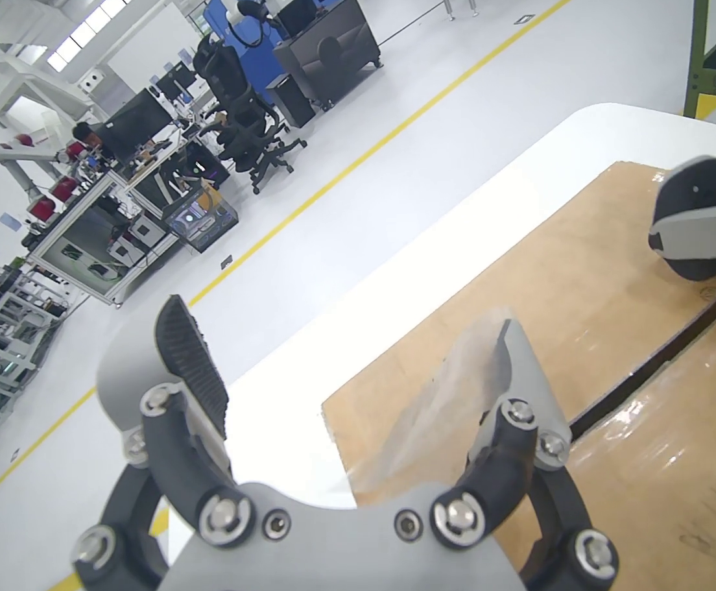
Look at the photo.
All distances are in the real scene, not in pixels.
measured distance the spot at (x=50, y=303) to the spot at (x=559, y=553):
5.90 m.
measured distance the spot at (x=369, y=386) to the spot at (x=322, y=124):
3.47 m.
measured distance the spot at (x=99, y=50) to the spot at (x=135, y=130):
3.66 m.
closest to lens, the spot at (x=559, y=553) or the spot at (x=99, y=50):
The spot at (x=559, y=553).
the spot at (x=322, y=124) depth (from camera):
3.18 m.
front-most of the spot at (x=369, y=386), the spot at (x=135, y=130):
The spot at (x=369, y=386).
